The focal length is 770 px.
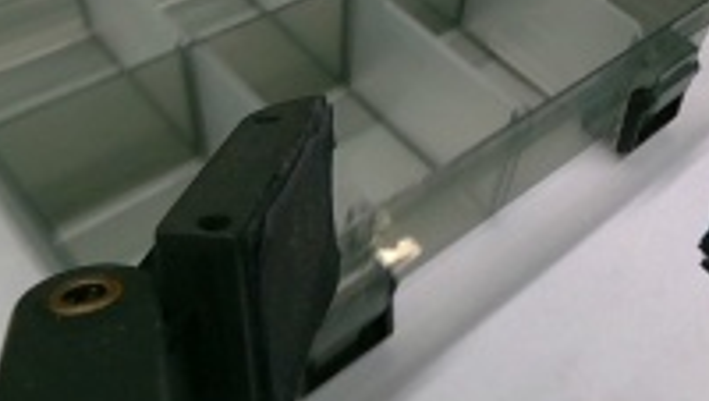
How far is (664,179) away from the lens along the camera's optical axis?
0.723 ft

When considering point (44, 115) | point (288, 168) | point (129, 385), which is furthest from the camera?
point (44, 115)

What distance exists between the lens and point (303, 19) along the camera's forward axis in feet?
0.67

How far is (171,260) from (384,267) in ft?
0.29

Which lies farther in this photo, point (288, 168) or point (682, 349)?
point (682, 349)

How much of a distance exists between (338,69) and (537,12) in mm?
61

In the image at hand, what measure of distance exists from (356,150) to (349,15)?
0.124 ft

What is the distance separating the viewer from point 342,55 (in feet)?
0.74

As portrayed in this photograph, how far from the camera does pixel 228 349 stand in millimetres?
79

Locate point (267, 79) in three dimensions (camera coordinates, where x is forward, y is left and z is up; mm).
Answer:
(212, 22, 33)

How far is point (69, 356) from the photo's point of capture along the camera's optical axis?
0.07m

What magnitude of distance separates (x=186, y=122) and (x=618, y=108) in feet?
0.39

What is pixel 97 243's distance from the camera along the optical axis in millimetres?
201

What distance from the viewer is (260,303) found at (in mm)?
78

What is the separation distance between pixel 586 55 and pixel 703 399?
0.325ft

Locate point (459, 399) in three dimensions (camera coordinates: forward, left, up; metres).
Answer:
(0.178, -0.024, -0.045)

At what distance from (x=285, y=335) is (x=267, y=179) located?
0.056 ft

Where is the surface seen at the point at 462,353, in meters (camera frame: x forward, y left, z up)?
(0.185, -0.026, -0.036)

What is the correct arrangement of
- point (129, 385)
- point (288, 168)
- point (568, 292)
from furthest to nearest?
1. point (568, 292)
2. point (288, 168)
3. point (129, 385)

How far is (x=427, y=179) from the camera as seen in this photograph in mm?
161

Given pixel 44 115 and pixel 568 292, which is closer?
pixel 44 115

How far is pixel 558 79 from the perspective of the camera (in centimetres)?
22.8

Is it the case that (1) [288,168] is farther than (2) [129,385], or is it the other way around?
(1) [288,168]
